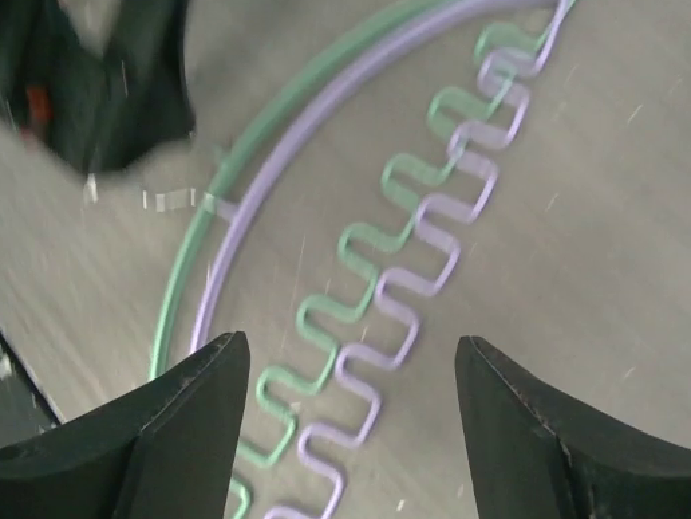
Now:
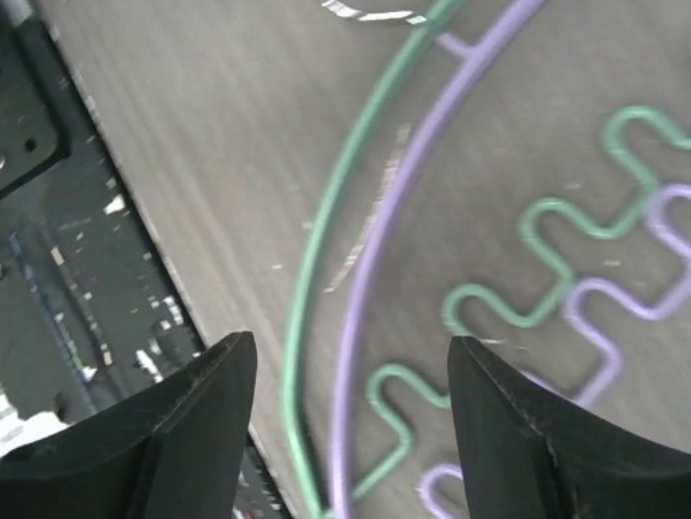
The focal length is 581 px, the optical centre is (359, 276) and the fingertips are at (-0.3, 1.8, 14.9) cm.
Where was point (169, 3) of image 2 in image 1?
[33, 217]
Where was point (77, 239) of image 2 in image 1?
out of view
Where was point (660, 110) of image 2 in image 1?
[370, 223]
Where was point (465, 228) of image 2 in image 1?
[262, 327]
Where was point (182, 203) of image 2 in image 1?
[55, 351]
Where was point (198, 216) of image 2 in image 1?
[68, 358]
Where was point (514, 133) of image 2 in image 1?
[282, 256]
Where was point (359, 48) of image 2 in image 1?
[170, 223]
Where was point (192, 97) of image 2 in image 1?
[55, 274]
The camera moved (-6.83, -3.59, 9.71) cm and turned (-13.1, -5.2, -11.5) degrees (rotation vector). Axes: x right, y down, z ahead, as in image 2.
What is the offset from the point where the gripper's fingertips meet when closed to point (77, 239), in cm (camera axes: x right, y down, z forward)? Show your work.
In image 1: out of view, so can't triangulate
Depth by eye ≈ 27.8 cm
Right of the camera = (x − centre x) × depth ÷ focal length = (77 − 359) × 27.8 ÷ 581 = -13.5 cm
Down from the camera = (y − centre y) × depth ÷ focal length = (239 − 276) × 27.8 ÷ 581 = -1.8 cm
Offset = (right, down, depth) − fingertips = (-13.5, -1.8, 27.8) − (-0.3, 1.8, 14.9) = (-13.2, -3.6, 12.9) cm
Between the fingers? no
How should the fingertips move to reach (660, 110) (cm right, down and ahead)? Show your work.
In image 1: (370, 223)
Lens distortion: small
With the camera's turn undone = (370, 223) rotated by (13.1, 5.2, 11.5) degrees = (449, 93)
Disparity in x = 449 − 660 = -211 px
Pixels from centre = 449 − 359 = 90 px
Depth = (focal length × move right − pixels from centre × move ahead) ÷ disparity = (581 × (-6.83) − 90 × 9.71) ÷ (-211) = (-3968.23 − 873.9) ÷ (-211) = -4842.13 ÷ (-211) = 22.9 cm
Right of the camera = (x − centre x) × depth ÷ focal length = (660 − 359) × 22.9 ÷ 581 = 11.9 cm
Down from the camera = (y − centre y) × depth ÷ focal length = (110 − 276) × 22.9 ÷ 581 = -6.5 cm
Offset = (right, down, depth) − fingertips = (11.9, -6.5, 22.9) − (-0.3, 1.8, 14.9) = (12.2, -8.3, 8.0) cm
Between the fingers? no
